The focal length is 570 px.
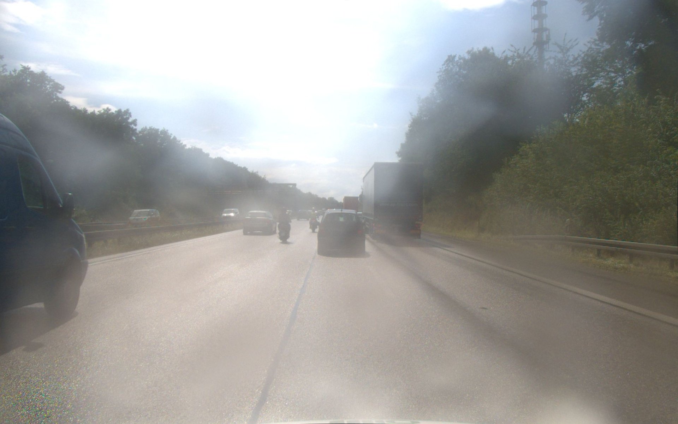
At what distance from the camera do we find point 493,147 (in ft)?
159

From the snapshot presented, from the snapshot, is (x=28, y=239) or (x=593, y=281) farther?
(x=593, y=281)

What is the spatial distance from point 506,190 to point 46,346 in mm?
32588

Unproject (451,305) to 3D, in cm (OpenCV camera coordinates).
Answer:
(176, 153, 941)

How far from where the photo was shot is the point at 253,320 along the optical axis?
8.04 m

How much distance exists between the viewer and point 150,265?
15520 mm

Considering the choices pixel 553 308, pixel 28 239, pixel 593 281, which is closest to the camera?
pixel 28 239

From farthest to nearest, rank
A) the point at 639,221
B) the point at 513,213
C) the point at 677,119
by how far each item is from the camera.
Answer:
the point at 513,213 → the point at 677,119 → the point at 639,221

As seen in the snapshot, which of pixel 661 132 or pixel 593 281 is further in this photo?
pixel 661 132

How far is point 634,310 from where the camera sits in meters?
9.00

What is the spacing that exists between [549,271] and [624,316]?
648cm

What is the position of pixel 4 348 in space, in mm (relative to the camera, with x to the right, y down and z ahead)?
(-3789, 1491, 6352)

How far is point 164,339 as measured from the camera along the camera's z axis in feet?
22.3

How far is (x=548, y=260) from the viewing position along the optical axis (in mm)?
18769

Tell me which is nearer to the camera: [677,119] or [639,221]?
[639,221]

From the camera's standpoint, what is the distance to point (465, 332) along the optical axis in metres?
7.32

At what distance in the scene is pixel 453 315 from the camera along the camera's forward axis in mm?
8471

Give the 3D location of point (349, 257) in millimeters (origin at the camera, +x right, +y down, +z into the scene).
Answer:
(178, 1599, 19806)

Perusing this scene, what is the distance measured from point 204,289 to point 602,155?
20749 millimetres

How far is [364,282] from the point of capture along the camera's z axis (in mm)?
12282

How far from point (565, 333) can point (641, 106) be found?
19.1 meters

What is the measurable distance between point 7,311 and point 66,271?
140 centimetres

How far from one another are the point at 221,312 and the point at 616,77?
43699mm
